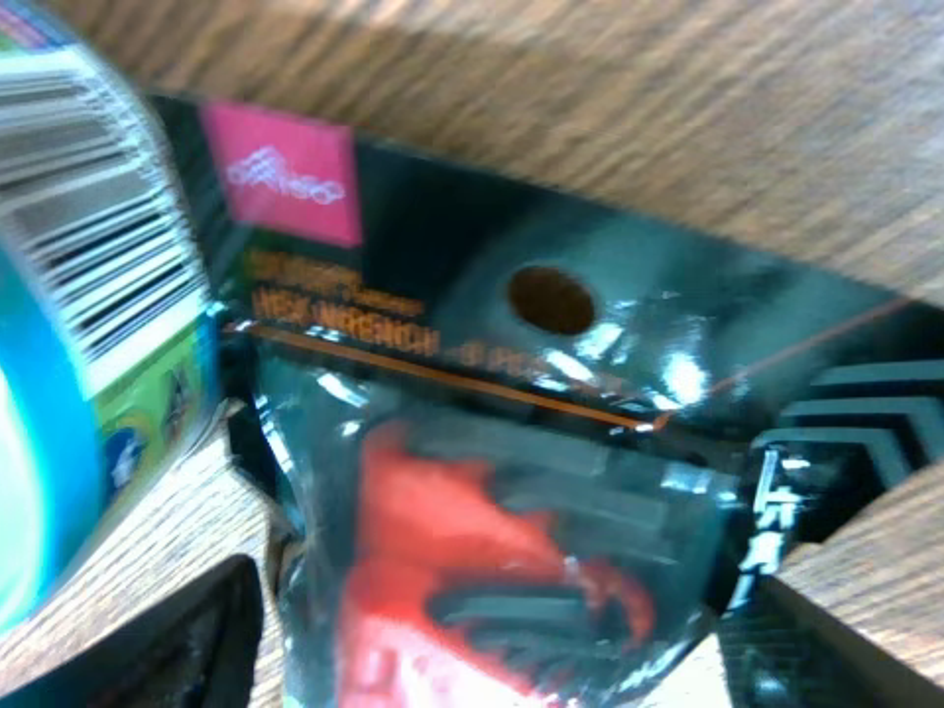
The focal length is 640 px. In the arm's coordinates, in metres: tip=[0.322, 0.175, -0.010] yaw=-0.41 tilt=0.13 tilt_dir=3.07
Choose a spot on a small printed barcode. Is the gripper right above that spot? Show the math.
Small printed barcode: pixel (38, 130)
Where the gripper would land: (488, 586)
Error right in the image ≈ -0.038 m
Error up in the image ≈ 0.067 m
Image right, in the arm's axes = (cos(yaw), sin(yaw)) = (cos(-0.41), sin(-0.41)) = (0.917, -0.399)
Image up, in the arm's axes = (-sin(yaw), cos(yaw)) = (0.399, 0.917)
Move = error right * image right + error up * image up = -0.038 * (0.917, -0.399) + 0.067 * (0.399, 0.917) = (-0.008, 0.077) m
Target = tip + move = (0.322, 0.175) + (-0.008, 0.077) = (0.314, 0.252) m
Length of the move = sqrt((-0.008)^2 + 0.077^2) = 0.077 m
Lined up (within 0.02 m)? 0.077 >= 0.02, so no
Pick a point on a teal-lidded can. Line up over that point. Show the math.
Teal-lidded can: pixel (44, 347)
Where the gripper would land: (488, 586)
Error right in the image ≈ -0.036 m
Error up in the image ≈ 0.050 m
Image right, in the arm's axes = (cos(yaw), sin(yaw)) = (cos(-0.41), sin(-0.41)) = (0.917, -0.399)
Image up, in the arm's axes = (-sin(yaw), cos(yaw)) = (0.399, 0.917)
Move = error right * image right + error up * image up = -0.036 * (0.917, -0.399) + 0.050 * (0.399, 0.917) = (-0.013, 0.060) m
Target = tip + move = (0.322, 0.175) + (-0.013, 0.060) = (0.309, 0.235) m
Length of the move = sqrt((-0.013)^2 + 0.060^2) = 0.061 m
Lined up before the move (within 0.02 m)? 0.061 >= 0.02, so no
